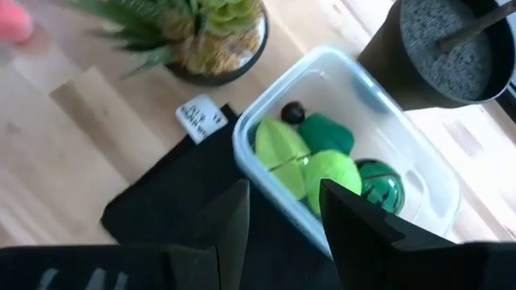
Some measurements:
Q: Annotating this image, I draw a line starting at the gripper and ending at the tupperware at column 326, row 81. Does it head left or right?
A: Right
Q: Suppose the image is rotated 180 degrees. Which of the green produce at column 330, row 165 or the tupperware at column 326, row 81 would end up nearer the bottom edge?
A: The tupperware
